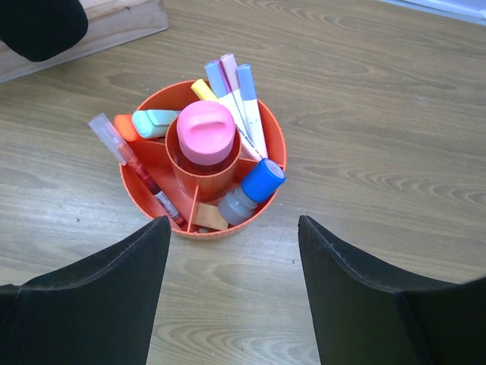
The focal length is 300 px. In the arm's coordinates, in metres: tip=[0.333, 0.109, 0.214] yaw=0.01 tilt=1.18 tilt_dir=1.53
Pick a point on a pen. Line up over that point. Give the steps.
Pen: pixel (100, 125)
Where the gripper would land: (223, 253)
Gap right in the image ≈ -0.100 m
Gap up in the image ≈ 0.090 m
Image right, in the arm's axes = (cos(yaw), sin(yaw)) = (cos(0.01), sin(0.01)) = (1.000, 0.010)
Image up, in the arm's axes = (-sin(yaw), cos(yaw)) = (-0.010, 1.000)
Move = gap right × image right + gap up × image up = -0.100 × (1.000, 0.010) + 0.090 × (-0.010, 1.000) = (-0.101, 0.089) m
New position = tip + move = (0.333, 0.109) + (-0.101, 0.089) = (0.232, 0.198) m
Length of the move = √((-0.101)² + 0.089²) = 0.135 m
Lined up to begin with (within 0.02 m)? 0.135 ≥ 0.02, so no
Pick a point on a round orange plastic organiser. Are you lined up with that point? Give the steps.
Round orange plastic organiser: pixel (175, 96)
Where the gripper would land: (223, 253)
Gap right in the image ≈ -0.050 m
Gap up in the image ≈ 0.142 m
Image right, in the arm's axes = (cos(yaw), sin(yaw)) = (cos(0.01), sin(0.01)) = (1.000, 0.010)
Image up, in the arm's axes = (-sin(yaw), cos(yaw)) = (-0.010, 1.000)
Move = gap right × image right + gap up × image up = -0.050 × (1.000, 0.010) + 0.142 × (-0.010, 1.000) = (-0.051, 0.141) m
New position = tip + move = (0.333, 0.109) + (-0.051, 0.141) = (0.282, 0.250) m
Length of the move = √((-0.051)² + 0.141²) = 0.150 m
Lined up (within 0.02 m)? 0.150 ≥ 0.02, so no
